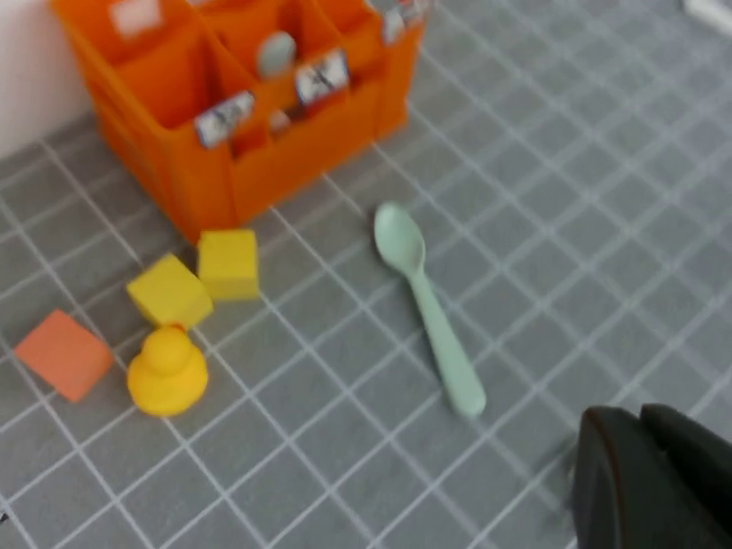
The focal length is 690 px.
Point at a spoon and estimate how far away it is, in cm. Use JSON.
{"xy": [400, 243], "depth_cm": 50.0}
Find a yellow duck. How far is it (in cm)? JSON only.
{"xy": [168, 374], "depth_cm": 43.3}
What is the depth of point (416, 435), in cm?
44.7
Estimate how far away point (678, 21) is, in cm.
64.4
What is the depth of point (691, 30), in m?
0.640
